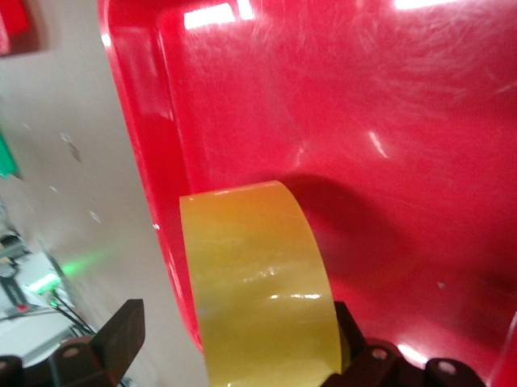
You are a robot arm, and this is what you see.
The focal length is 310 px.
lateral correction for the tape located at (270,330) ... right
